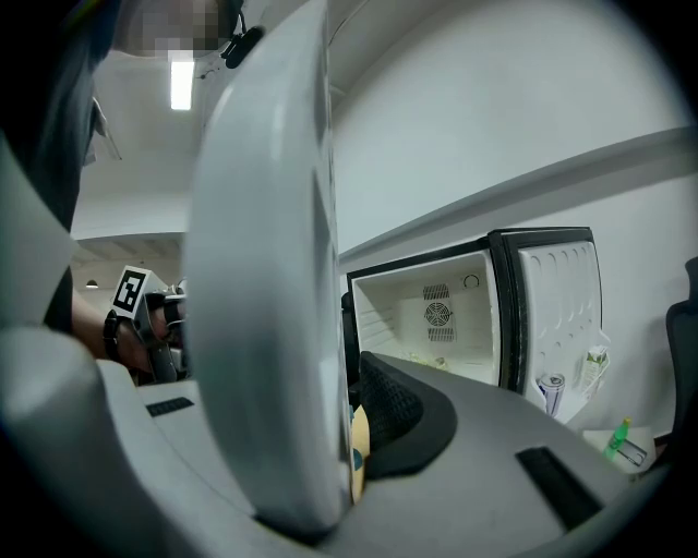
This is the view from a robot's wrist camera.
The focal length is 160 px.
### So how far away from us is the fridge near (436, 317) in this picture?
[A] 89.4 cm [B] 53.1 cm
[B]

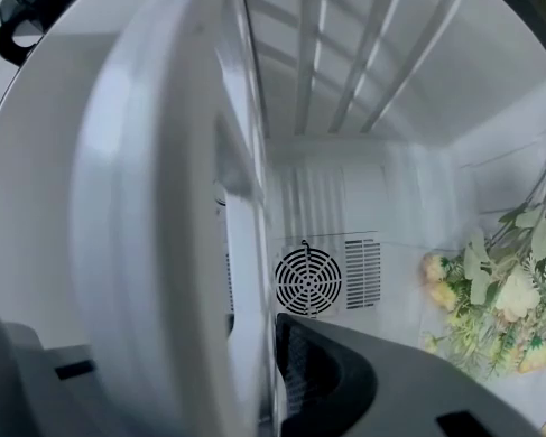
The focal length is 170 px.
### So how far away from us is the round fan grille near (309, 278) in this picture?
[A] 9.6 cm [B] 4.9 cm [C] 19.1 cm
[C]

